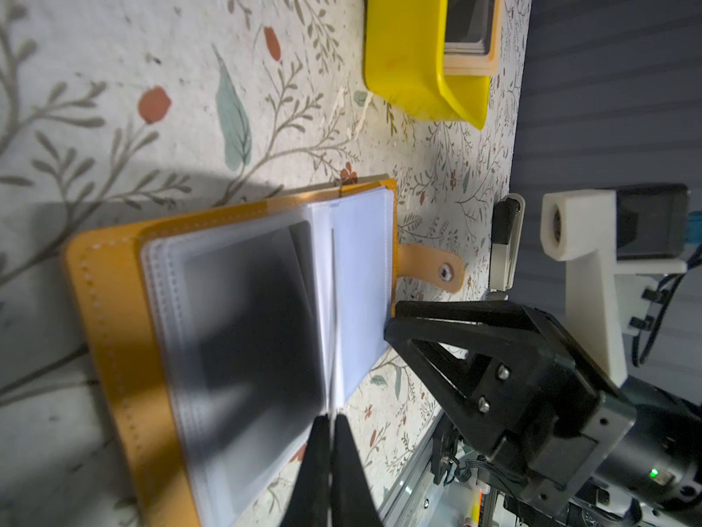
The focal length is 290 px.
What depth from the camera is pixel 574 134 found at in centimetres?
57.8

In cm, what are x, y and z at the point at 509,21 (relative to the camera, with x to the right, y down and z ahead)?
(21.3, -30.7, 41.9)

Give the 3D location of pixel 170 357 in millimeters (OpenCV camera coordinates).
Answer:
(-47, 23, 73)

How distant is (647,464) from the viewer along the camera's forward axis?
0.15 meters

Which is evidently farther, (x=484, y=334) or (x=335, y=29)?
(x=484, y=334)

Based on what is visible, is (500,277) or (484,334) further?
(500,277)

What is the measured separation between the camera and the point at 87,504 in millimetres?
70

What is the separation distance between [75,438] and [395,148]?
0.19 metres

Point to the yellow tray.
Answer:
(409, 68)

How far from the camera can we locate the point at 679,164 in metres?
0.51

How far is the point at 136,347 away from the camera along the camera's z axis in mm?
66

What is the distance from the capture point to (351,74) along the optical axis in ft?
0.46

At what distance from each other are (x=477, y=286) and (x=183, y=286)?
452 millimetres

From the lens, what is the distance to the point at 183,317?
0.07 meters

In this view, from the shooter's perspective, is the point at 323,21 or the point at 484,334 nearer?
the point at 323,21

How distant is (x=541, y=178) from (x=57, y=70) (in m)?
0.71

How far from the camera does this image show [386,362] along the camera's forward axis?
215 millimetres

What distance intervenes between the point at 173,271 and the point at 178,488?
0.194 feet
